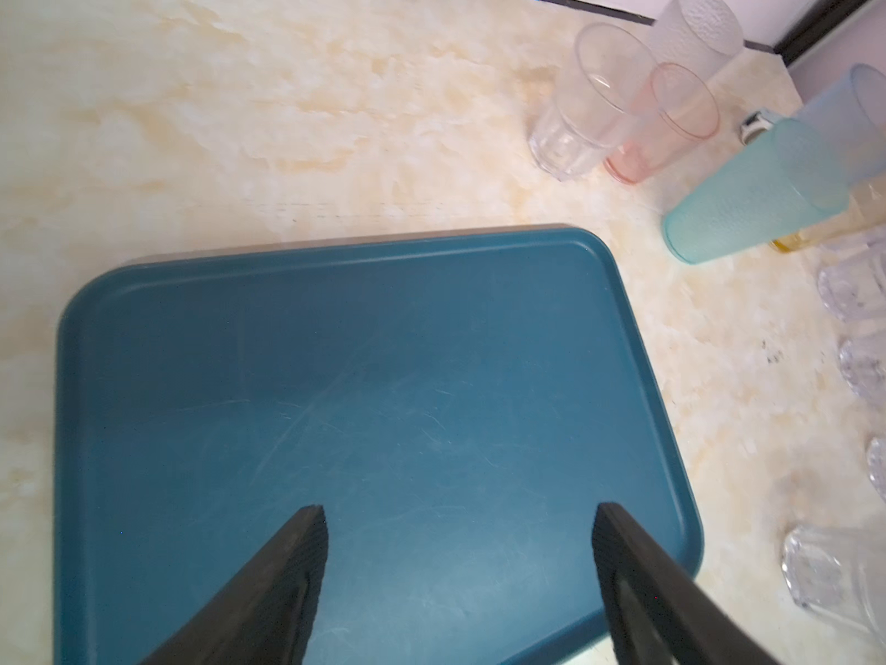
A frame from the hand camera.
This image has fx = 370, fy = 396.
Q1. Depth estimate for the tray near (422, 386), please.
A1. 25.4 centimetres

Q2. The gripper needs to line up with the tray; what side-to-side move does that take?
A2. Left: 2.0 centimetres

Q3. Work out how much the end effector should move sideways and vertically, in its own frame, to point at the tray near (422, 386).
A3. Left: 2.0 centimetres, then down: 6.7 centimetres

